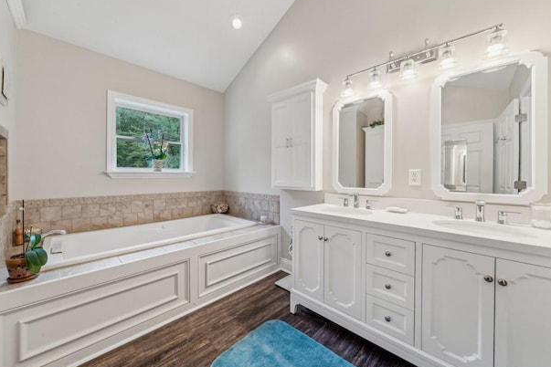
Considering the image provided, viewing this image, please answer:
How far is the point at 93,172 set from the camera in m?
2.54

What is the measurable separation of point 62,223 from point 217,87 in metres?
2.54

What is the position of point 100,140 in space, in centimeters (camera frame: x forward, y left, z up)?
(257, 195, 48)

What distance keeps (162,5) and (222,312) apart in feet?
9.82

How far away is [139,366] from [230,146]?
2714mm

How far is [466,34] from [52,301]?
10.5 ft

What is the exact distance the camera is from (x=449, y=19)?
160 centimetres

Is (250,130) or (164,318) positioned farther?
(250,130)

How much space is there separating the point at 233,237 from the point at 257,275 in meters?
0.60

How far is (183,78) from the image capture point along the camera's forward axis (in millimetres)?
3164

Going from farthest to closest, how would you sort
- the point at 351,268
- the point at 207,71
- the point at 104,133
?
the point at 207,71, the point at 104,133, the point at 351,268

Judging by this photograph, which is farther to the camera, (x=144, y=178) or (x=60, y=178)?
(x=144, y=178)

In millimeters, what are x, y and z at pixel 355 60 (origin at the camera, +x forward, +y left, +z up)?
(2124, -763, 1163)

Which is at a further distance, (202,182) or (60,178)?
(202,182)

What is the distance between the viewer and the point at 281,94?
2462 mm

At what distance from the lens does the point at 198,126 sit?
3.38m

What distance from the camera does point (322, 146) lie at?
2375mm

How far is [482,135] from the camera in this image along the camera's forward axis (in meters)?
1.50

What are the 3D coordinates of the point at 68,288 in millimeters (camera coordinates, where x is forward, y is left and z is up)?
(1459, 1297, -661)

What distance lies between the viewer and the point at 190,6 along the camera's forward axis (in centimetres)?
235

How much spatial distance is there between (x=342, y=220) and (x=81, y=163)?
107 inches

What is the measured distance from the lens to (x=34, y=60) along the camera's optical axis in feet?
7.12

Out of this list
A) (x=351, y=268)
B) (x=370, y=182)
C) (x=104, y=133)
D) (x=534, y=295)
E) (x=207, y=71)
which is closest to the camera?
(x=534, y=295)
